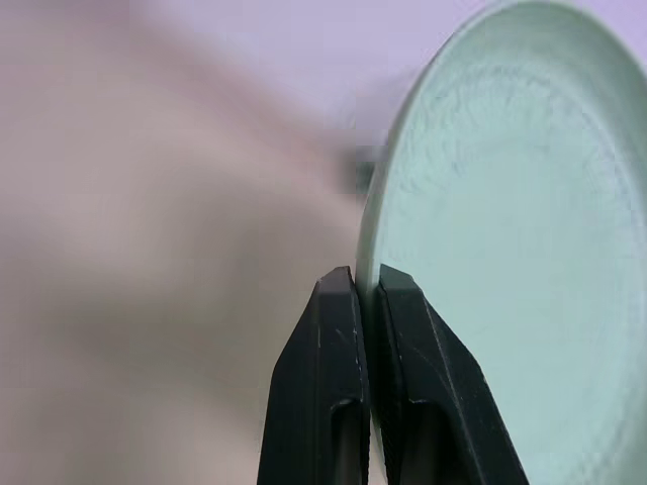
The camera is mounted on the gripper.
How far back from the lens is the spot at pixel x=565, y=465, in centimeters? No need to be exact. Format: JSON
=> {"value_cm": 15}
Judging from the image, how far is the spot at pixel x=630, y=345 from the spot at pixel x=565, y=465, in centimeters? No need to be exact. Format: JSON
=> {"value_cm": 8}
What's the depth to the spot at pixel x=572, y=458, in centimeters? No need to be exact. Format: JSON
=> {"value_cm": 15}
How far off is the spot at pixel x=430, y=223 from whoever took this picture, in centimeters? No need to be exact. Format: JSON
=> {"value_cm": 12}
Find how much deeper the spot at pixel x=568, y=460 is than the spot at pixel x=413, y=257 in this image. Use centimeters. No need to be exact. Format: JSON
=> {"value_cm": 3}
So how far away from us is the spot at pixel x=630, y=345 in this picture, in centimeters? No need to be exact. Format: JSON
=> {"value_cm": 19}
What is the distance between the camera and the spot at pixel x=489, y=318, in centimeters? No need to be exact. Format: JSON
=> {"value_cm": 14}
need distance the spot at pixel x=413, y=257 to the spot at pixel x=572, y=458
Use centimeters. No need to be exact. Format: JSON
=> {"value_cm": 11}
